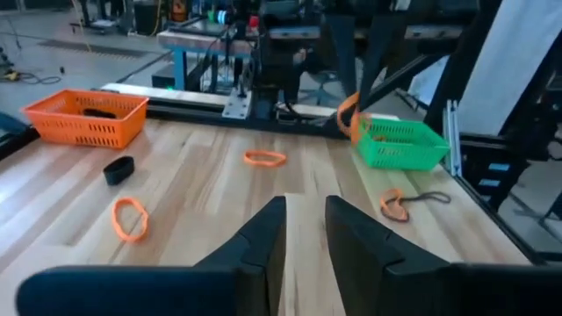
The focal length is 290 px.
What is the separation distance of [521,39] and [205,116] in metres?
2.518

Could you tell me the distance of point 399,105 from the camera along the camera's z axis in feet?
11.226

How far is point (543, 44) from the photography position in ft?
6.368

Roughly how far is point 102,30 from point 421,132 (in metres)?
6.376

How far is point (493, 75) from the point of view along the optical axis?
2.241 metres

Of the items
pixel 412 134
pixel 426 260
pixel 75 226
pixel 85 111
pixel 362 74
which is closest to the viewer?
pixel 426 260

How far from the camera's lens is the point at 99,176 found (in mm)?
399

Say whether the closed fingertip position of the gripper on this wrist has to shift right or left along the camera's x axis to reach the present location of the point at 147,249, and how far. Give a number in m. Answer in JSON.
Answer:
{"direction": "left", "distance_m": 0.156}

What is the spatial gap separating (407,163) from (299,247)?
0.288 m

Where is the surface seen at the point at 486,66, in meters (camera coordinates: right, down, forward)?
(1.649, -0.763, 2.283)

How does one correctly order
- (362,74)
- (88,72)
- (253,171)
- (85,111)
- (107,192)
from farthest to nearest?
(88,72), (85,111), (253,171), (107,192), (362,74)

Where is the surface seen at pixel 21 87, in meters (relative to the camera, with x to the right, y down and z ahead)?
(-2.595, -0.725, 2.798)

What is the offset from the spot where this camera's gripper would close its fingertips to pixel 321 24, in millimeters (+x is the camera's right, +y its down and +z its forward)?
(25, -141, 144)

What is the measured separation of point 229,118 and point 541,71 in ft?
8.090

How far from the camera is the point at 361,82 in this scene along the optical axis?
0.787 ft

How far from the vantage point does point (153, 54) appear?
439.5cm

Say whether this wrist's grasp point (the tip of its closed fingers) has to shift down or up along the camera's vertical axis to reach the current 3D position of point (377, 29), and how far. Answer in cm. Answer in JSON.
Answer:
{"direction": "up", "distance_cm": 12.9}

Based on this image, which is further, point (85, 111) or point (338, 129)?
point (338, 129)

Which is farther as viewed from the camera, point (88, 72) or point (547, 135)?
point (88, 72)

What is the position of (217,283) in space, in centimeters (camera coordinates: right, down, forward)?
(-0.8, 1.5, 3.5)

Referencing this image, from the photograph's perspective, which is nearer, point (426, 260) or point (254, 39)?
point (426, 260)

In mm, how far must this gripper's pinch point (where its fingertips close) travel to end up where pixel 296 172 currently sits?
365

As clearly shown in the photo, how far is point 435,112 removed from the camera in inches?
22.86

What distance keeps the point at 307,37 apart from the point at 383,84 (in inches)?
13.04

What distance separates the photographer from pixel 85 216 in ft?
1.094

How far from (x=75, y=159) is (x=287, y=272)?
0.363 meters

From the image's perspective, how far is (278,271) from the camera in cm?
7.6
